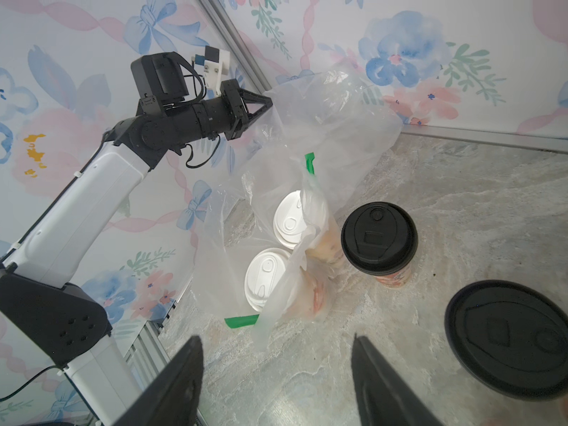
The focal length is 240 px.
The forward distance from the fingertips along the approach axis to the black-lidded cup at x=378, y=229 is 191 mm.
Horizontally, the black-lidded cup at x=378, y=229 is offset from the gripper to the right.
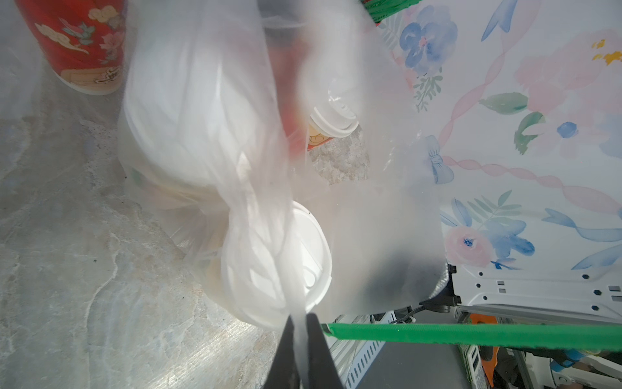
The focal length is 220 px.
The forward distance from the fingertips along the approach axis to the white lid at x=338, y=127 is 174 mm.
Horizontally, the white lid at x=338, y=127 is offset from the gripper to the right.
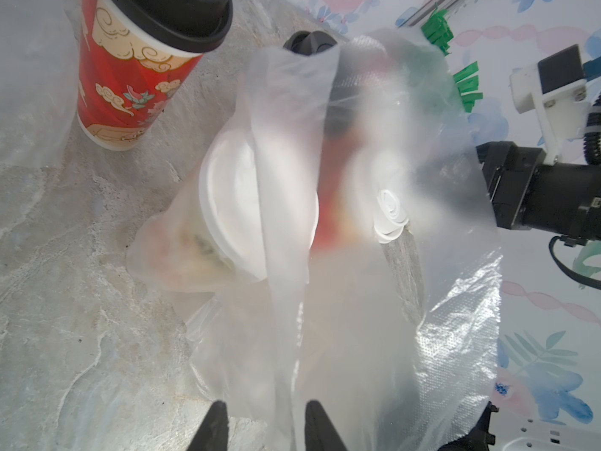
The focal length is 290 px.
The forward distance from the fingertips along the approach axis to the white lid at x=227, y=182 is 94 mm.
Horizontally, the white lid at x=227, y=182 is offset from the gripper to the left.
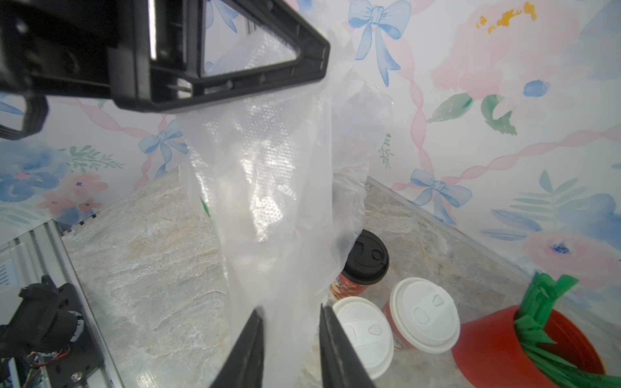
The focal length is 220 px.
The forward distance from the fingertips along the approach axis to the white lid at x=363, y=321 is 125 mm.
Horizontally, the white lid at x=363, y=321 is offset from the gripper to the right.
